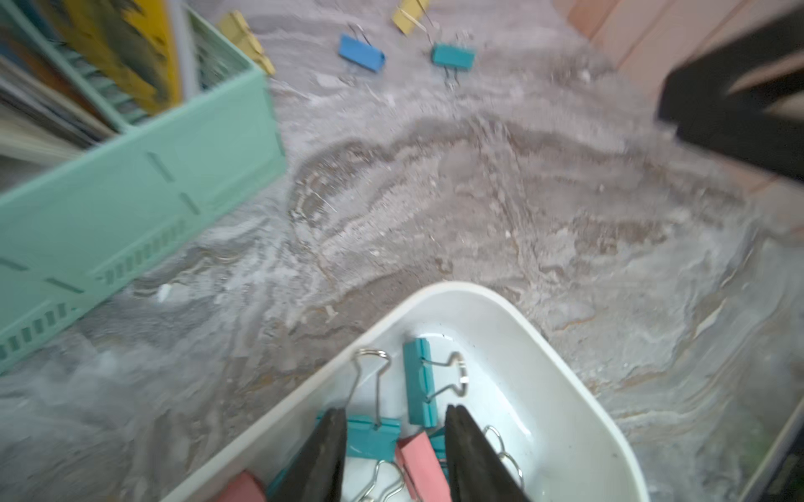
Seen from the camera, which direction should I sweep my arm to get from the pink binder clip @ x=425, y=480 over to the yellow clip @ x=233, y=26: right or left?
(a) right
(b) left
(b)
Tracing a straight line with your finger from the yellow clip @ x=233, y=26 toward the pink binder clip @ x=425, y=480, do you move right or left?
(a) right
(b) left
(a)
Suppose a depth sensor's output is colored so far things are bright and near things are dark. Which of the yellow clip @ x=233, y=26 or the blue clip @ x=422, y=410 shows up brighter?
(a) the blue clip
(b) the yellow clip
(b)
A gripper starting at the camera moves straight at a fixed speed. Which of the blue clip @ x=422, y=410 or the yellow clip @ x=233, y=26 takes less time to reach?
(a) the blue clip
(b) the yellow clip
(a)
